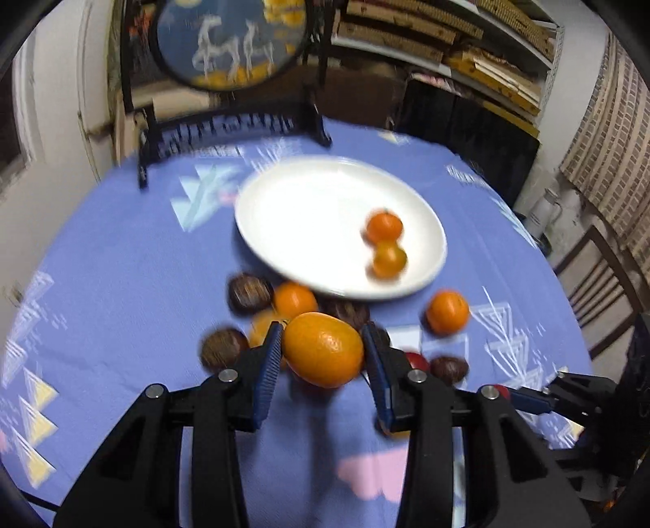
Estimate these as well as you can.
the white oval plate seen at (300, 215) distance from viewpoint: 30.4 cm
the spot at pixel (295, 89) camera distance: 94.0 cm
camera range to the large orange fruit seen at (323, 349): 10.2 cm
